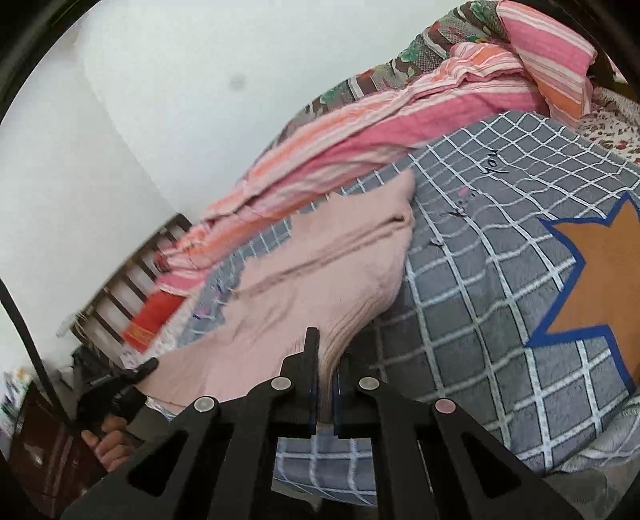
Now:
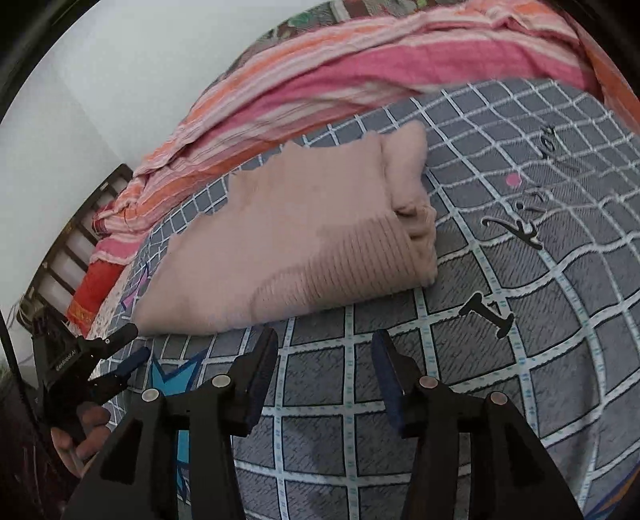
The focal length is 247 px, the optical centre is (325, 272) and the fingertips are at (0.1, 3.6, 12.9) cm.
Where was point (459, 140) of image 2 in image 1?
[436, 177]
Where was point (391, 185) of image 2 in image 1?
[391, 208]
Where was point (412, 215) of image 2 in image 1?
[401, 219]
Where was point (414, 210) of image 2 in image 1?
[401, 216]
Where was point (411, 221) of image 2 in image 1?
[399, 222]
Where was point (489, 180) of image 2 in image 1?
[449, 195]
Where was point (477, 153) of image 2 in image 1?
[446, 182]
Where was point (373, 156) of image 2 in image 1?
[385, 195]
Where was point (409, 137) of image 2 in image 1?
[404, 179]
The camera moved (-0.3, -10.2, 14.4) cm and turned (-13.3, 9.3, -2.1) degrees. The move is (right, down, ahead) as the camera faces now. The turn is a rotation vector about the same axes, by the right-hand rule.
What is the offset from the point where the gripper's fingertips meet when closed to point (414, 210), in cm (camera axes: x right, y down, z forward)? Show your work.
In image 1: (401, 216)
Lens distortion: small
With the camera's turn undone = (401, 216) rotated by (13.3, -9.3, 2.1) degrees = (366, 157)
Shift in y = 157 - 210 = -53 px
Pixels from centre = 157 - 272 = -115 px
Depth = (focal length × move down - pixels from centre × move ahead) / shift = (247 × (-10.2) - (-115) × 14.4) / (-53) = (-2519.4 - (-1656)) / (-53) = -863.4 / (-53) = 16.3 cm
Right of the camera ≈ 6.3 cm
Down from the camera ≈ -4.4 cm
Offset = (right, down, depth) - fingertips = (6.3, -4.4, 16.3) - (0.1, 3.6, 12.9) = (6.2, -8.0, 3.4) cm
Is that point where the fingertips would close? no
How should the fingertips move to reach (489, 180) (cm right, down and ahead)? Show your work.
In image 1: (449, 195)
Lens distortion: too large to triangulate
Estimated depth ≈ 16.3 cm
Right of the camera ≈ 13.8 cm
Down from the camera ≈ -7.8 cm
Offset = (right, down, depth) - fingertips = (13.8, -7.8, 16.3) - (0.1, 3.6, 12.9) = (13.7, -11.4, 3.4) cm
Is that point where the fingertips would close? no
